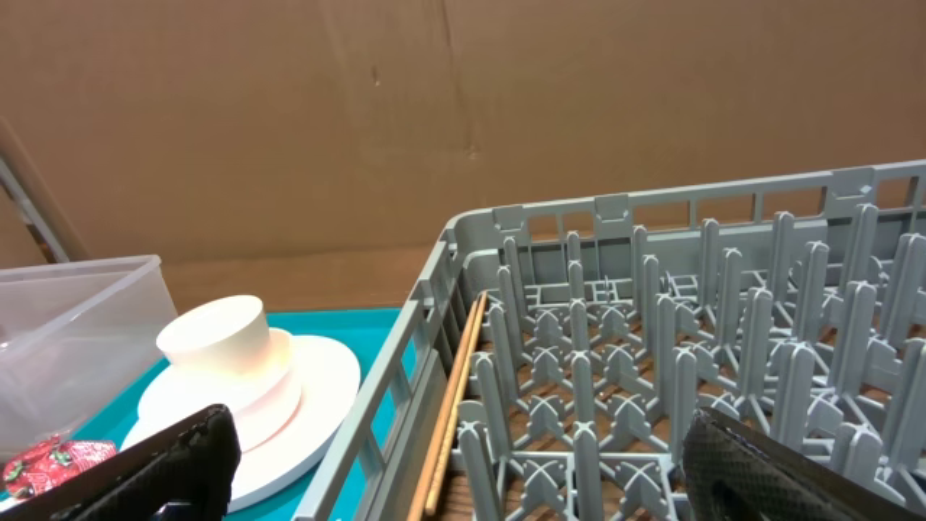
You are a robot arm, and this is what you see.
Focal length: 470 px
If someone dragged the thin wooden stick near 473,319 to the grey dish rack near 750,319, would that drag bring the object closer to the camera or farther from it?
closer
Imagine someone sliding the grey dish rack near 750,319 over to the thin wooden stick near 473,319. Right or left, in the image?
left
